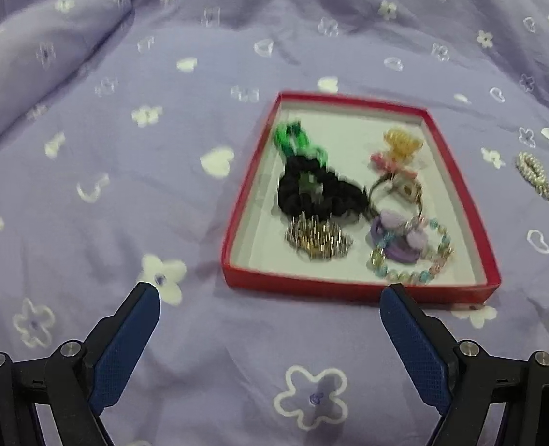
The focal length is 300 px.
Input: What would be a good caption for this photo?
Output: A gripper approaches a tray of colourful trinkets on a floral cloth.
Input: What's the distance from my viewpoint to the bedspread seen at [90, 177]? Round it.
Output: about 28 centimetres
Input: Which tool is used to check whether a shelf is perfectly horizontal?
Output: A spirit level
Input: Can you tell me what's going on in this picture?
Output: Two dark gripper fingers reach in over a purplish-grey floral cloth, where a red-rimmed tray holds a mix of hair ties, bracelets and other small colourful items.
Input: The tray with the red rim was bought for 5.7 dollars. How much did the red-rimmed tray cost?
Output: 5.7 dollars
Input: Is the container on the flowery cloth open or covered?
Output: It is open, with its contents in plain view.
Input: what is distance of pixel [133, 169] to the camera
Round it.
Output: about 29 centimetres
